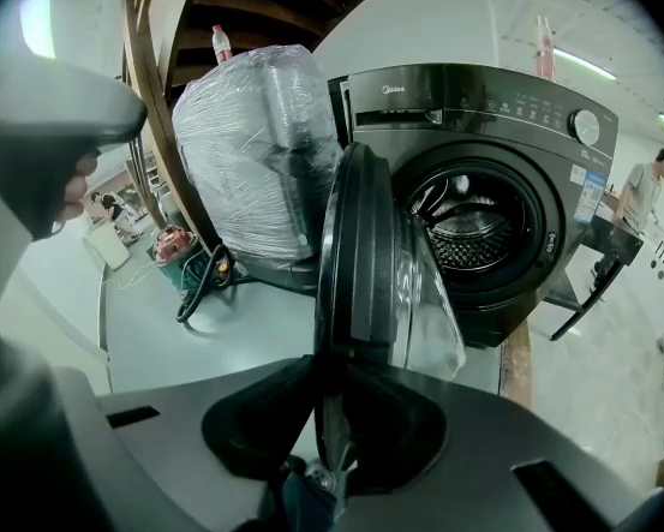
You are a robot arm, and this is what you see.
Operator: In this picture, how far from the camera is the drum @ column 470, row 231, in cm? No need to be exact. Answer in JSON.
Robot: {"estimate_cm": 76}
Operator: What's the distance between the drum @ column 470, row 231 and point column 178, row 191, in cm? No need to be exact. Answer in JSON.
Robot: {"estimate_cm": 175}
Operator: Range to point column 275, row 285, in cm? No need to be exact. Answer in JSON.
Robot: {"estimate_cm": 106}
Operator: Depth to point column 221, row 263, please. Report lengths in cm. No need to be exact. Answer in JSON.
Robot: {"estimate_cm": 112}
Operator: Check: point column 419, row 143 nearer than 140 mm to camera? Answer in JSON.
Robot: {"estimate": false}
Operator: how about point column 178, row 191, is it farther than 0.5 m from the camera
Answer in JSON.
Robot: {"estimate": true}
